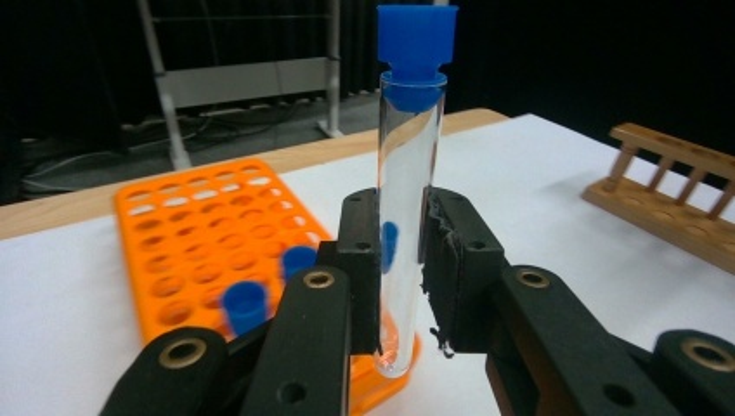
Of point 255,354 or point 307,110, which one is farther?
point 307,110

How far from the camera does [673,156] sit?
344 millimetres

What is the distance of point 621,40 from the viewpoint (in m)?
0.987

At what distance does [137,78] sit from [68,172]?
546 millimetres

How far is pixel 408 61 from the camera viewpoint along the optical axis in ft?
0.215

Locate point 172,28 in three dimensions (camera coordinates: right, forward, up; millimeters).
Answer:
(-832, 1591, 768)

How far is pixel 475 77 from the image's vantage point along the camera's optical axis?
1434 millimetres

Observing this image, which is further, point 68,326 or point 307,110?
point 307,110

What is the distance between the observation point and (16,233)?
34.1 cm

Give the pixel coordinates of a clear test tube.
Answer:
(408,174)

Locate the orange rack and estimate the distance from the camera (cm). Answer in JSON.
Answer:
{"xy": [186, 222], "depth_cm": 27.0}

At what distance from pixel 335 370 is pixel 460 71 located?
159.1cm

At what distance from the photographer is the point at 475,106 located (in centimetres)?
148.4

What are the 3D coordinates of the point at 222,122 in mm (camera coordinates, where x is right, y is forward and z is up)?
(-774, 2006, 463)

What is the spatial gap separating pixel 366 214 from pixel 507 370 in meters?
0.044

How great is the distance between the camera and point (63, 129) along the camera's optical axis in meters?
1.488

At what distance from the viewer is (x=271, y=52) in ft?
6.360

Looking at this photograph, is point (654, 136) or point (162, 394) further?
point (654, 136)

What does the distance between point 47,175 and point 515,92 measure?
1846 mm
